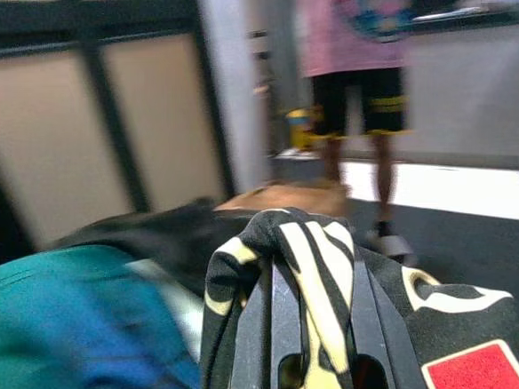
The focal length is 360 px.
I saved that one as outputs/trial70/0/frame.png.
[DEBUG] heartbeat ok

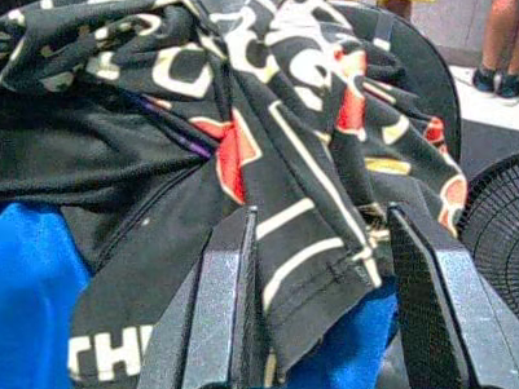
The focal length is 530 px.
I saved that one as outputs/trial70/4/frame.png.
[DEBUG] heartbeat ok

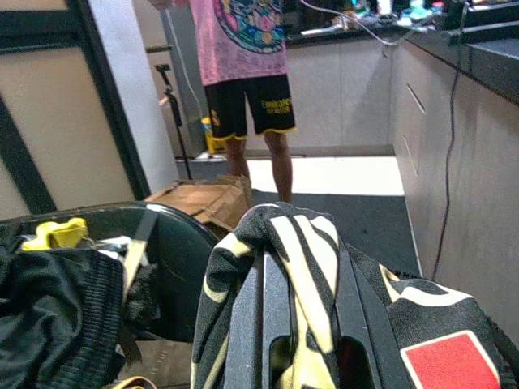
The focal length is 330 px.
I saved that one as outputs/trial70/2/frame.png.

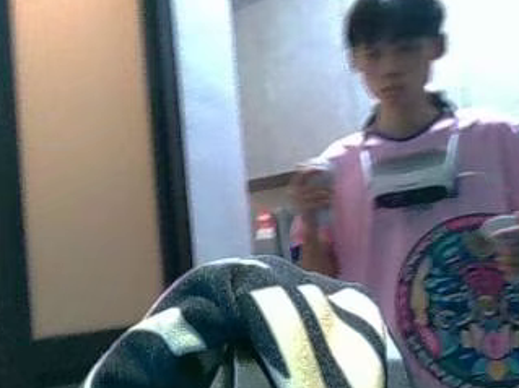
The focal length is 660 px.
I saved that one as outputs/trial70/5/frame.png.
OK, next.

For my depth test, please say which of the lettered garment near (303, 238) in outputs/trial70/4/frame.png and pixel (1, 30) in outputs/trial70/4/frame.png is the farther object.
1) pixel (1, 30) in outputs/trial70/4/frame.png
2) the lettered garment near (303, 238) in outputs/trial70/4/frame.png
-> 1) pixel (1, 30) in outputs/trial70/4/frame.png
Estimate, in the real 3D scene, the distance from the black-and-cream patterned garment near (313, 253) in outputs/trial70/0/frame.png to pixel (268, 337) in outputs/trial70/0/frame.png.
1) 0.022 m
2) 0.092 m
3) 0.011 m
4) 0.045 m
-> 1) 0.022 m
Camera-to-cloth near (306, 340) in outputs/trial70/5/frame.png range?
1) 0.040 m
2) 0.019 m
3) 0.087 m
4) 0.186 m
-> 3) 0.087 m
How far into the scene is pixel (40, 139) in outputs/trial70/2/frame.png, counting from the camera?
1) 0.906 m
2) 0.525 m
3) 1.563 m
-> 1) 0.906 m
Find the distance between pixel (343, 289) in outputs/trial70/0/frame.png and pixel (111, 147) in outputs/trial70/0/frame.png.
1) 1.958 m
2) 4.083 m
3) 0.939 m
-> 3) 0.939 m
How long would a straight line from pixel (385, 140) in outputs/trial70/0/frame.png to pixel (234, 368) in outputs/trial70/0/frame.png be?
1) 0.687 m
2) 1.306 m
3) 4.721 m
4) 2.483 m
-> 2) 1.306 m
